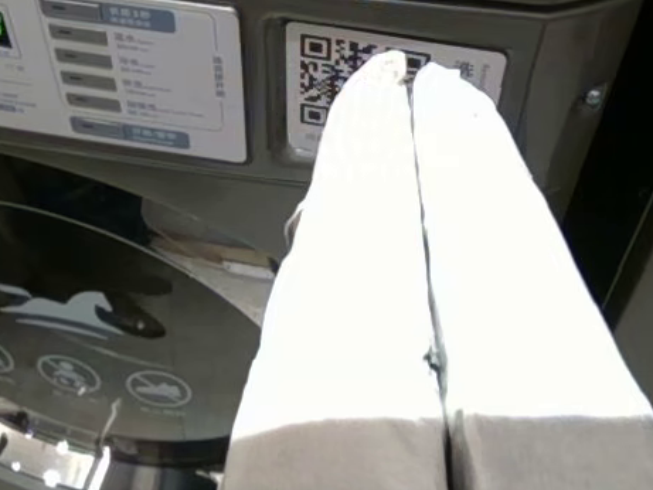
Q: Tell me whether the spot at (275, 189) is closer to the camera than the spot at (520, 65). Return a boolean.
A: False
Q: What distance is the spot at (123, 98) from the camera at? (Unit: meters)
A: 0.451
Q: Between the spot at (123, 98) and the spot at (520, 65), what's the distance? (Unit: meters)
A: 0.191
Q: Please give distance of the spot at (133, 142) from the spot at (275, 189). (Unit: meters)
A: 0.079
